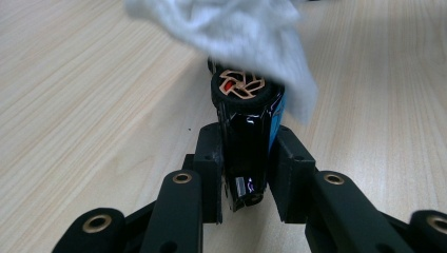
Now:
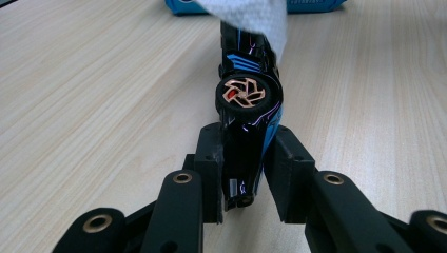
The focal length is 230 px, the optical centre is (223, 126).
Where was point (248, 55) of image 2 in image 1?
moved
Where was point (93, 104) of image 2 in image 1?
[72, 102]
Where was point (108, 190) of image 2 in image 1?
[82, 193]
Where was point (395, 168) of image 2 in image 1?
[386, 167]
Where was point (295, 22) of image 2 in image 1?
hidden
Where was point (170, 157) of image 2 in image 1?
[148, 158]
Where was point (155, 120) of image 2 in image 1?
[135, 118]
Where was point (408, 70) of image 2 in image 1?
[404, 60]
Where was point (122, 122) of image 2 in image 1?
[101, 121]
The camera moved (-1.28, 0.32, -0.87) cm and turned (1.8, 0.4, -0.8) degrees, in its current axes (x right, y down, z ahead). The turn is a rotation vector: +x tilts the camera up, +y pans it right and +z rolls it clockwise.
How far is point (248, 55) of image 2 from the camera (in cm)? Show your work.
Match in image 1: it moved, so can't triangulate
Depth: about 8.9 cm
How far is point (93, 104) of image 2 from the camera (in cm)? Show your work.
Match in image 1: (72, 102)
Lens distortion: small
Without the rotation = (72, 102) rotated by (-1.8, -0.4, 0.8) degrees = (70, 107)
Shift in x = 70 - 93 = -23 px
Pixels from centre = 70 - 223 = -153 px
Depth = (focal length * move right - pixels from centre * move ahead) / shift = (230 * (-1.28) - (-153) * (-0.87)) / (-23) = (-294.4 - 133.11) / (-23) = -427.51 / (-23) = 18.6 cm
